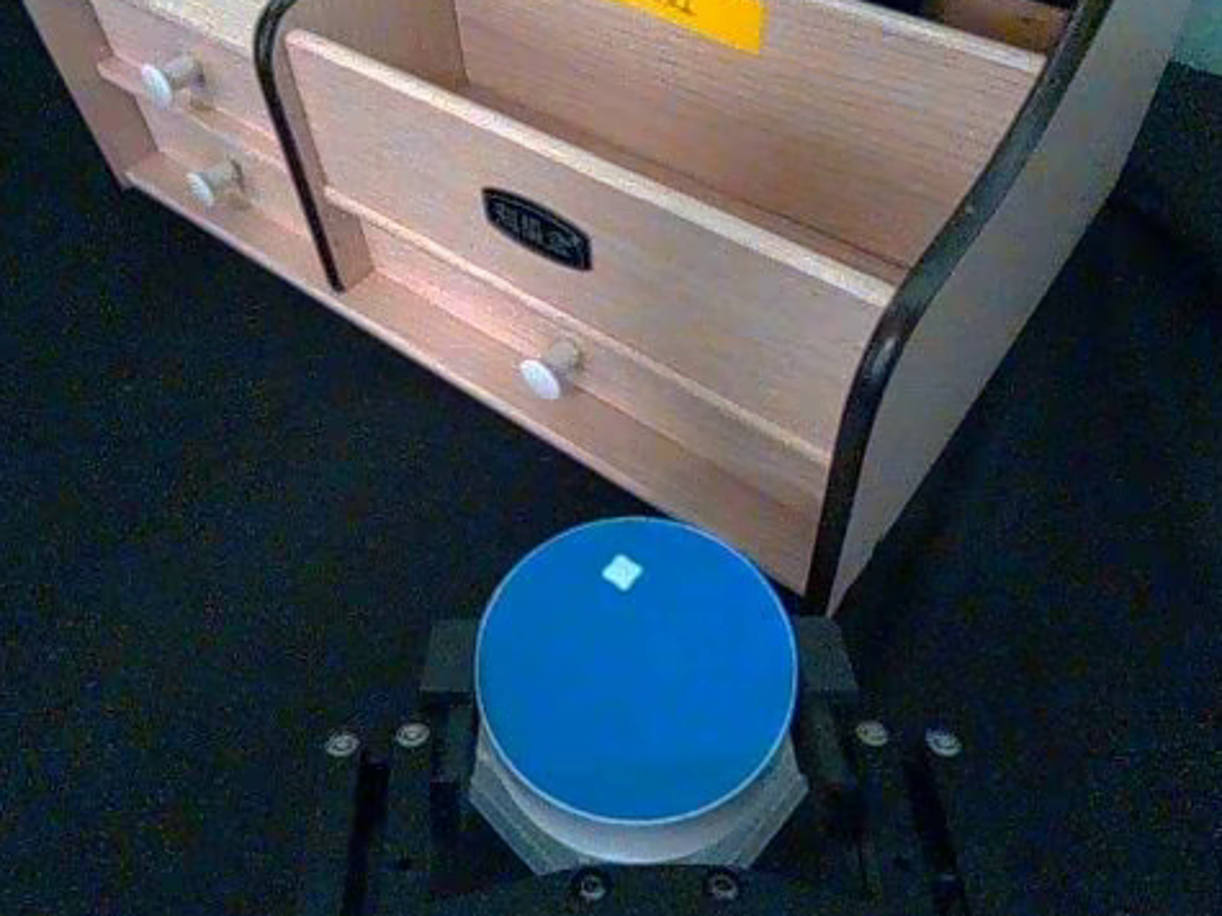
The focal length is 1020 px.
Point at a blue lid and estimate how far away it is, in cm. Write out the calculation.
Location: (603, 724)
Edges: (477, 670), (796, 670)
Size in pixels = 796 − 477 = 319 px
Actual size ≈ 4.5 cm
Distance = focal length × actual size ÷ size in pixels = 1020 × 4.5 ÷ 319 = 14.4 cm
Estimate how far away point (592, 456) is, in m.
0.255
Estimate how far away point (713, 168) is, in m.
0.258
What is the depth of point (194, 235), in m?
0.331
